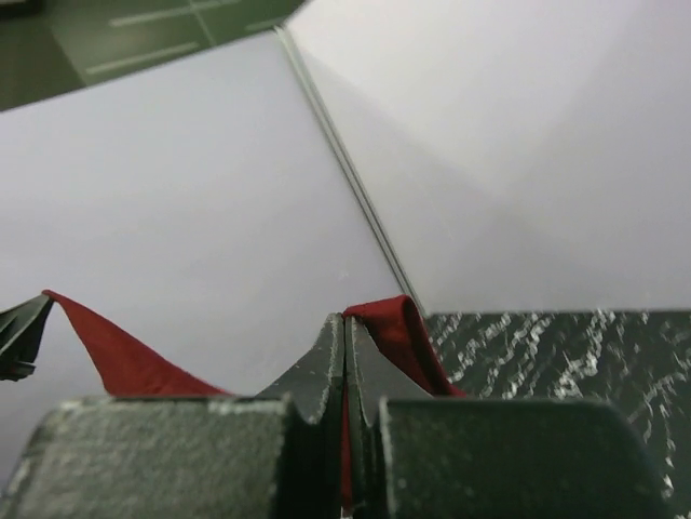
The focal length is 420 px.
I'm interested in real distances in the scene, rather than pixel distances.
how far apart the point at column 125, row 103 and the point at column 260, row 191
Tell me briefly.
Straight line: 34.0 cm.

closest to cam between the point at column 23, row 90 and the point at column 381, row 44? Tell me briefly.
The point at column 381, row 44 is closer.

How much distance separates the camera from the point at column 568, row 163? Tell me briefly.
It's about 84.7 cm away.

what depth is the point at column 260, row 191 at
Tell me briefly.
104.7 cm or so.

